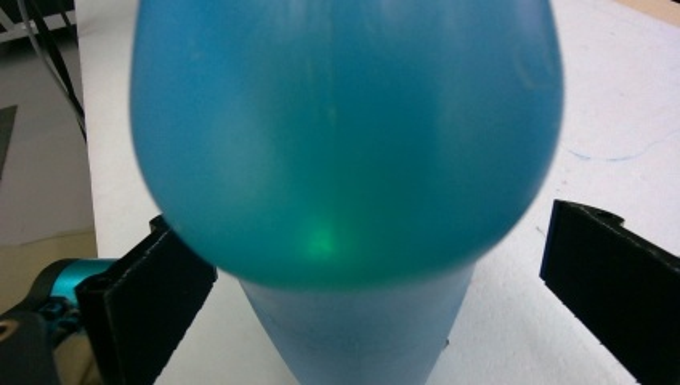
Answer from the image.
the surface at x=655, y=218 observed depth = 0.20 m
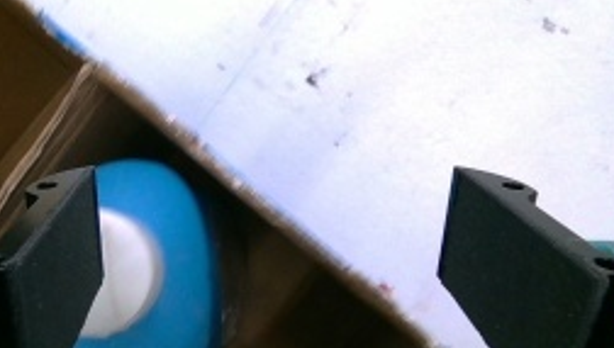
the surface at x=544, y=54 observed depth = 0.34 m
